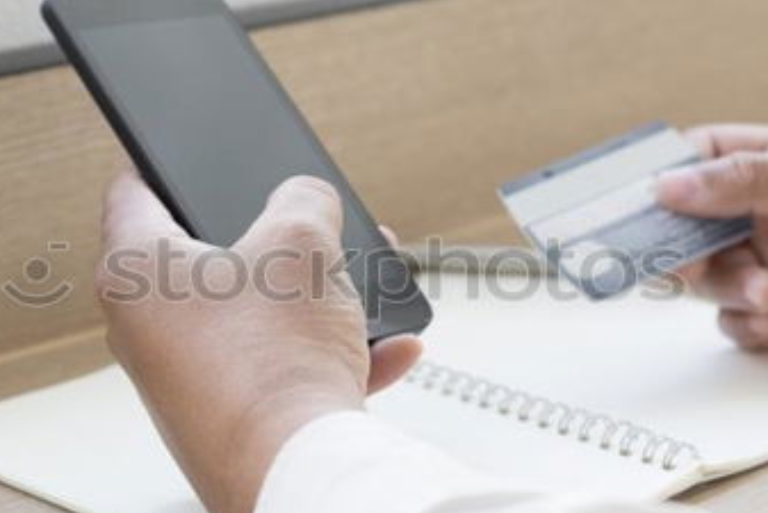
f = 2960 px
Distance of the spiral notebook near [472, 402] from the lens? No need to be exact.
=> 967 mm
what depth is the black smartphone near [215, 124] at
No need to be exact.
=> 962 mm
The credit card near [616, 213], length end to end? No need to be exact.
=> 84 mm
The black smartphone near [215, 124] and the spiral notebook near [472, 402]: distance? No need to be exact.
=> 124 mm
